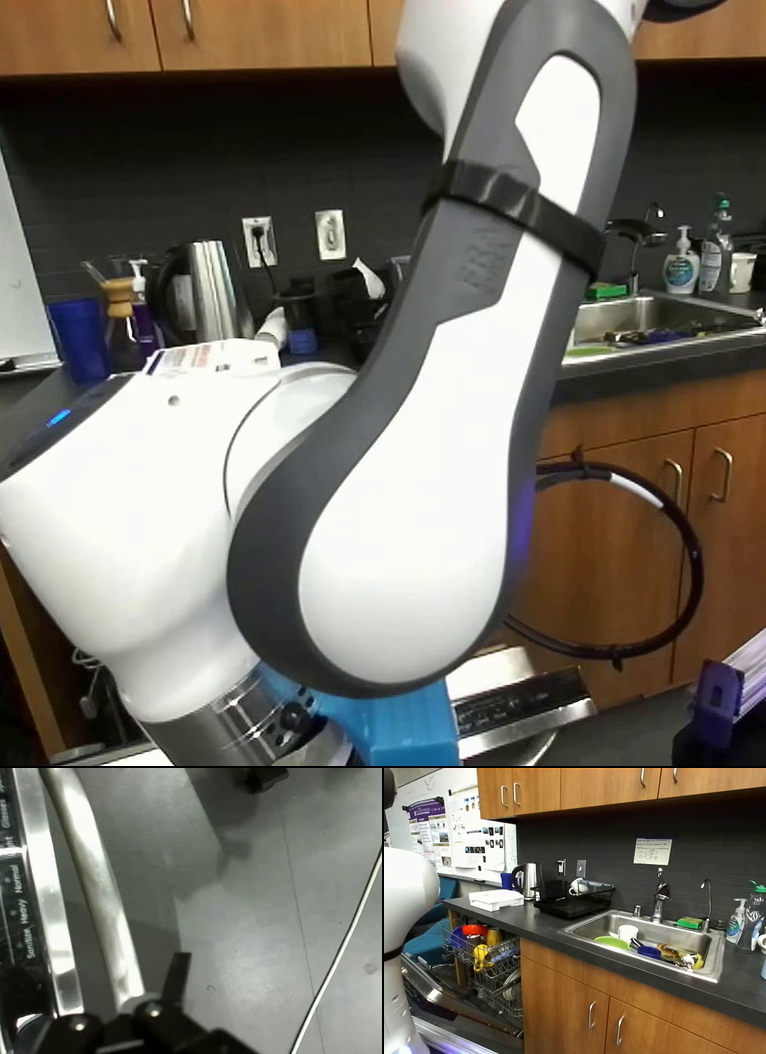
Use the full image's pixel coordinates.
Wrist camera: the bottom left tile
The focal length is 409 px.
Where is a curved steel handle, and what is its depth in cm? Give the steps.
Pixel: (92, 867)
Endpoints: (74, 867), (108, 857)
Size in pixels = √((108 - 74)² + (867 - 857)²) = 35 px
True size ≈ 2.5 cm
Depth = focal length · true size / size in pixels = 409 · 2.5 / 35 = 29.2 cm
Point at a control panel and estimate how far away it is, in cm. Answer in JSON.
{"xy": [3, 907], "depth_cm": 23.3}
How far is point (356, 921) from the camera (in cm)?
92.6
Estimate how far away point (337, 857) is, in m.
0.93
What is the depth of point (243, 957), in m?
0.93
